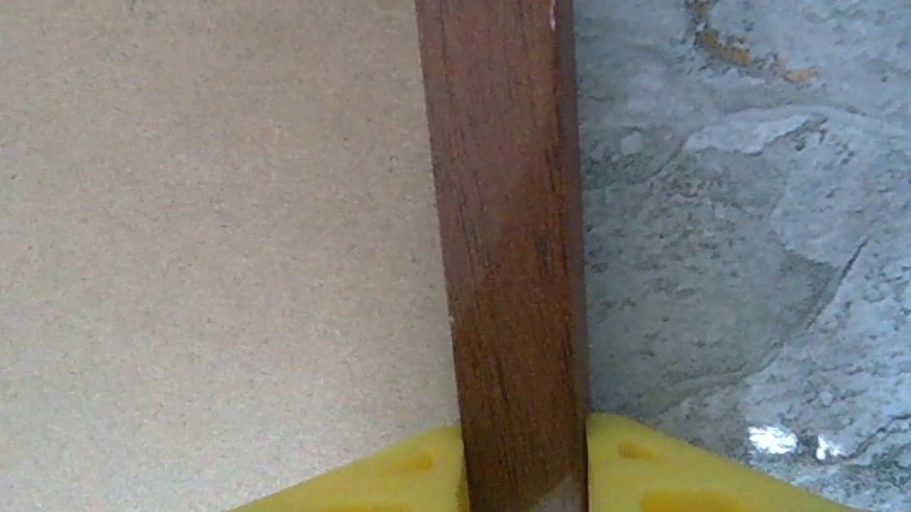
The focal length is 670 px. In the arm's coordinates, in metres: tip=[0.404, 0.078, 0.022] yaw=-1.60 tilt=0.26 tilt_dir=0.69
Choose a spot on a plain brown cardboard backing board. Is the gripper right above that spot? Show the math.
Plain brown cardboard backing board: at (208, 306)
Going straight down, the gripper lands at: (525, 454)
Gap right in the picture ≈ -0.050 m
Gap up in the picture ≈ 0.018 m
Picture right, in the arm's axes = (cos(yaw), sin(yaw)) = (cos(-1.60), sin(-1.60)) = (-0.029, -1.000)
Picture up, in the arm's axes = (-sin(yaw), cos(yaw)) = (1.000, -0.029)
Move = gap right × picture right + gap up × picture up = -0.050 × (-0.029, -1.000) + 0.018 × (1.000, -0.029) = (0.019, 0.049) m
New position = tip + move = (0.404, 0.078) + (0.019, 0.049) = (0.423, 0.127) m
Distance to move = √(0.019² + 0.049²) = 0.053 m
Lined up (within 0.02 m)? 0.053 ≥ 0.02, so no
